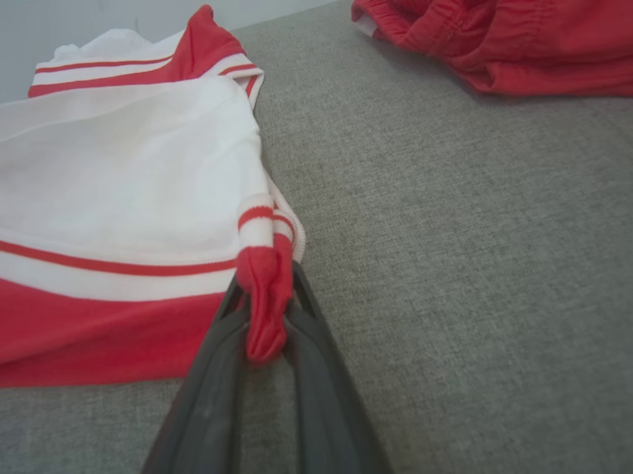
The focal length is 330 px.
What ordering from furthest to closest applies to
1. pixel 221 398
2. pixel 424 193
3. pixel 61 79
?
pixel 61 79, pixel 424 193, pixel 221 398

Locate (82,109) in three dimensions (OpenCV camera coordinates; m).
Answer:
(-0.114, -0.063, 0.149)

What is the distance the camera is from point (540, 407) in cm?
8.2

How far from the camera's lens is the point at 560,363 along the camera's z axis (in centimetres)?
8.7

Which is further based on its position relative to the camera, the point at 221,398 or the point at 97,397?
the point at 97,397

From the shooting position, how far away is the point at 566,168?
0.409 ft

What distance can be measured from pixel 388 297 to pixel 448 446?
41 mm

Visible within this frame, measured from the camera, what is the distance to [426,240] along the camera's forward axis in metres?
0.111

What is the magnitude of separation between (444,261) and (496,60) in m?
0.094

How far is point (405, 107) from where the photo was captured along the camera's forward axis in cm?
15.5

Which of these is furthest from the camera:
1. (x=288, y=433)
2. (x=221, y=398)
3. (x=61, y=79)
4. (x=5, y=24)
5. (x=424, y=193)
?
(x=5, y=24)

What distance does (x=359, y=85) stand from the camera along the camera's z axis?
0.171 metres

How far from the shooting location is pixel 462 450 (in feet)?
0.253

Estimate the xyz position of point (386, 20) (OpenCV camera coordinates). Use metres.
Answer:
(0.036, -0.114, 0.182)

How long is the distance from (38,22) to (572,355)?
604mm

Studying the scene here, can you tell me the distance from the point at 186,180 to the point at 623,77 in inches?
7.14

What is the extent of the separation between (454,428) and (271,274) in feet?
0.196

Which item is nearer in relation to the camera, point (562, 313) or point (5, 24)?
point (562, 313)

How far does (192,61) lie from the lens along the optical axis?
189mm

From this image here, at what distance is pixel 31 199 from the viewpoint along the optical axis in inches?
4.87

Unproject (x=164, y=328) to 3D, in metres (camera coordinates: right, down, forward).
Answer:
(-0.048, 0.029, 0.096)

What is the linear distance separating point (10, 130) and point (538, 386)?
22.8 centimetres
